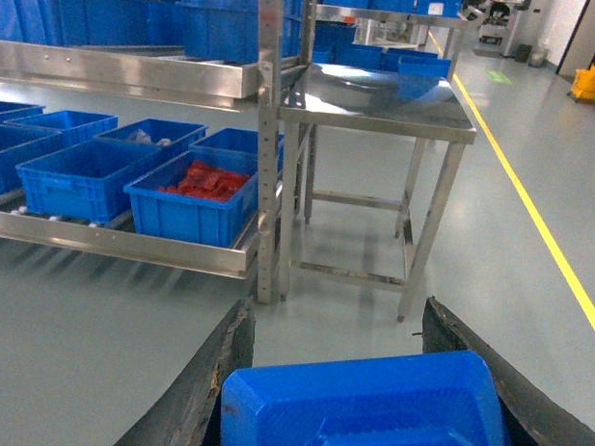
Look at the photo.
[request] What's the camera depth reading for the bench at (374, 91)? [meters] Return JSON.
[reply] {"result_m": 1.31}
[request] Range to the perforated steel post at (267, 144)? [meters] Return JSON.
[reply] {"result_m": 1.13}
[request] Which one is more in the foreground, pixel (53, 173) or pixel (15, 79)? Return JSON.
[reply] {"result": "pixel (15, 79)"}
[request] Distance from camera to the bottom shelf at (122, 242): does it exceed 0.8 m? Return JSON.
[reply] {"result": true}
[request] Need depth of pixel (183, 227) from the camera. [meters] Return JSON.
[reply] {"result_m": 1.23}
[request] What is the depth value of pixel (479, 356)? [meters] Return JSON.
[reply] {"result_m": 0.07}
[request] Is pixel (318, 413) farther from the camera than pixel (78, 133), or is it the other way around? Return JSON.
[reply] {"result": "pixel (78, 133)"}
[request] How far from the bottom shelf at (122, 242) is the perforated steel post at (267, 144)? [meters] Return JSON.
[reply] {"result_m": 0.58}
